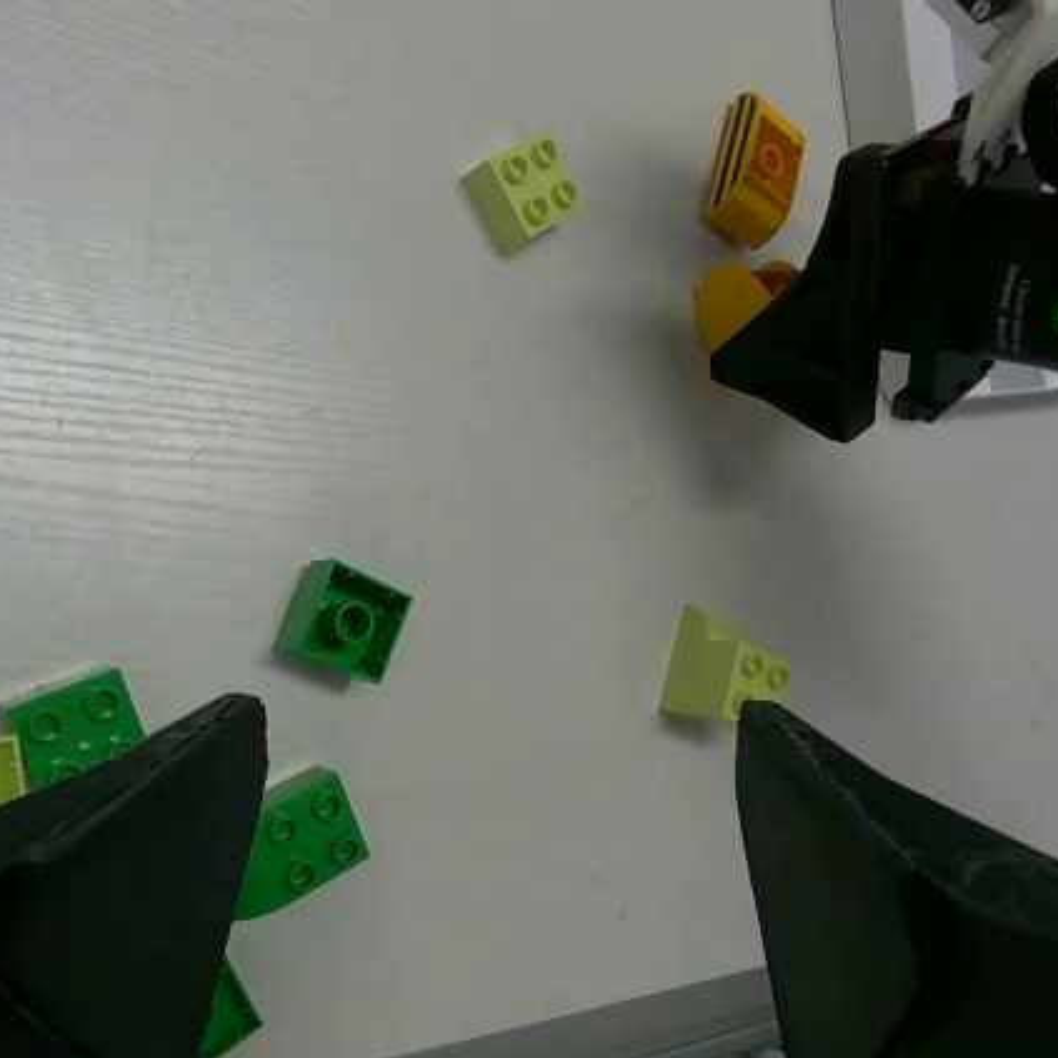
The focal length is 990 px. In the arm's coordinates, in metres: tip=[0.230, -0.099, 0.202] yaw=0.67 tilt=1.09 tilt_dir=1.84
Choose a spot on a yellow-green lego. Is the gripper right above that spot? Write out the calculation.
Yellow-green lego: at (719, 669)
Going straight down, the gripper lands at: (154, 696)
Gap right in the image ≈ 0.212 m
Gap up in the image ≈ 0.010 m
Image right, in the arm's axes = (cos(yaw), sin(yaw)) = (cos(0.67), sin(0.67)) = (0.784, 0.621)
Image up, in the arm's axes = (-sin(yaw), cos(yaw)) = (-0.621, 0.784)
Move = gap right × image right + gap up × image up = 0.212 × (0.784, 0.621) + 0.010 × (-0.621, 0.784) = (0.160, 0.139) m
New position = tip + move = (0.230, -0.099) + (0.160, 0.139) = (0.390, 0.040) m
Length of the move = √(0.160² + 0.139²) = 0.212 m
Lined up (within 0.02 m)? 0.212 ≥ 0.02, so no
